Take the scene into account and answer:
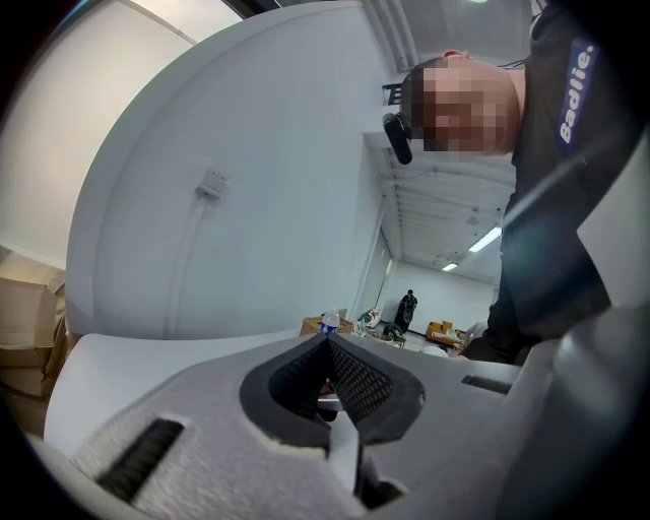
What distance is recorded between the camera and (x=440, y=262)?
3791 millimetres

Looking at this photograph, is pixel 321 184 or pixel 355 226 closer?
pixel 321 184

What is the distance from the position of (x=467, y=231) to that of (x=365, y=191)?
2.23 m

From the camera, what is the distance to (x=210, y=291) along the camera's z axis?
48.6 centimetres

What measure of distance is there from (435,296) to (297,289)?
4.79 meters

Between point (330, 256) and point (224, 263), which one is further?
point (330, 256)

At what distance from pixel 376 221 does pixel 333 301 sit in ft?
4.14

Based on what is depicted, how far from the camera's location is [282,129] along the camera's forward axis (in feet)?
1.85

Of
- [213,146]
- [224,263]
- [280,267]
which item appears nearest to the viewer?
[213,146]

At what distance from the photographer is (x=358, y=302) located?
1.94m

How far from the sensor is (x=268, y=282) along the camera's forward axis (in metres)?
0.72

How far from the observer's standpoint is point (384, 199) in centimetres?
204.3

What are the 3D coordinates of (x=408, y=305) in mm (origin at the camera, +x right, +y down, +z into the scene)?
(2380, 1344, 4006)

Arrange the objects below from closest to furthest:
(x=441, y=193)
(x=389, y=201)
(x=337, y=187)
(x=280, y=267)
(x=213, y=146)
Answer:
(x=213, y=146)
(x=280, y=267)
(x=337, y=187)
(x=441, y=193)
(x=389, y=201)

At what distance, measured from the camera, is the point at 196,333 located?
1.462 feet

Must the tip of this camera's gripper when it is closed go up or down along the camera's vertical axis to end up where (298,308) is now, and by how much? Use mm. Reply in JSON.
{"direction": "down", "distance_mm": 273}

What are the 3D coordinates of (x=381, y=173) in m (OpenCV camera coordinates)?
(0.685, -1.063, 1.699)

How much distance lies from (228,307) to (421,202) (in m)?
2.68

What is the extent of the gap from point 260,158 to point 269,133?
0.422ft

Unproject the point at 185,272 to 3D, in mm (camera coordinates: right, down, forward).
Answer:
(-463, 46, 399)

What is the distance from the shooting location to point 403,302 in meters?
4.11

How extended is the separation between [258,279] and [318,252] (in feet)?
1.54

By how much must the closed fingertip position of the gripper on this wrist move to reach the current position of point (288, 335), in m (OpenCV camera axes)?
(-0.180, 0.304, 0.546)

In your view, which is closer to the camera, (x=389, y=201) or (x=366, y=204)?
(x=366, y=204)

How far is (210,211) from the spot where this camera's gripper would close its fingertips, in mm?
556

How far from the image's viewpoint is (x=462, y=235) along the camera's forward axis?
2.32 m

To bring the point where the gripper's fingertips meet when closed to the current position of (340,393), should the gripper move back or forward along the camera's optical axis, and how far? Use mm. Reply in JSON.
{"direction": "back", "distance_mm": 28}
